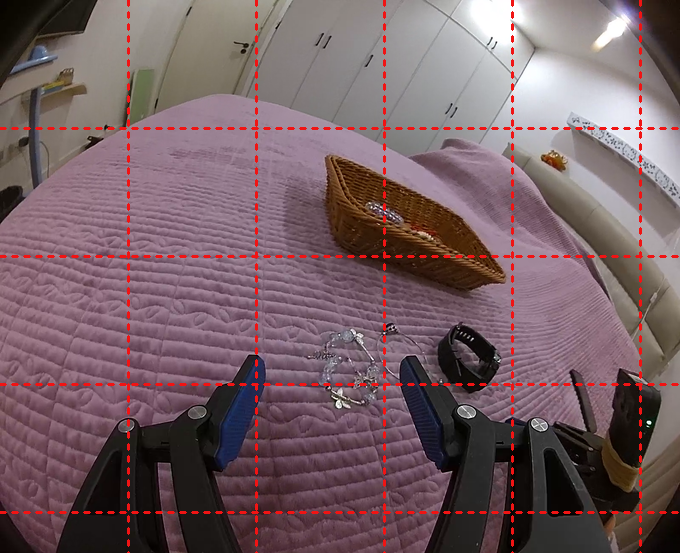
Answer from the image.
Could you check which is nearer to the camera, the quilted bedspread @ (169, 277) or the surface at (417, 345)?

the quilted bedspread @ (169, 277)

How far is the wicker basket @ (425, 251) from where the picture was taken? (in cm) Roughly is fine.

27 cm

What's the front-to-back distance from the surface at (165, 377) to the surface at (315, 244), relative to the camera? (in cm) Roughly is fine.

16 cm

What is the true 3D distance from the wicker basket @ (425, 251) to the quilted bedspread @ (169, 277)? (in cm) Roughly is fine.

25 cm

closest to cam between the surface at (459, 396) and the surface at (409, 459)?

the surface at (409, 459)

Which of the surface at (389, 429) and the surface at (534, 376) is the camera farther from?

the surface at (534, 376)

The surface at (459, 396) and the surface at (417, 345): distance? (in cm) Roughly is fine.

6 cm

